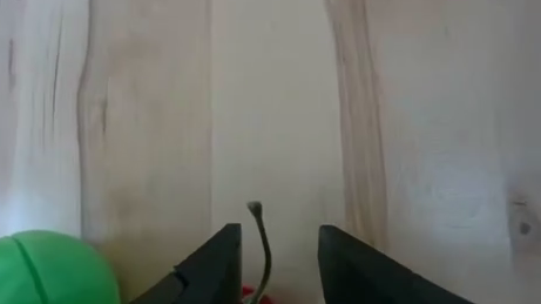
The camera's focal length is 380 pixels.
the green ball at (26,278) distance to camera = 9 centimetres
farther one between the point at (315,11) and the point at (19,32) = The point at (19,32)
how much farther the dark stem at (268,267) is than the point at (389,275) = 5 centimetres
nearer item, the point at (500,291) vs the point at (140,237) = The point at (500,291)
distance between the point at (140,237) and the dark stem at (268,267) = 5 centimetres
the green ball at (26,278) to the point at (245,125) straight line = 8 centimetres
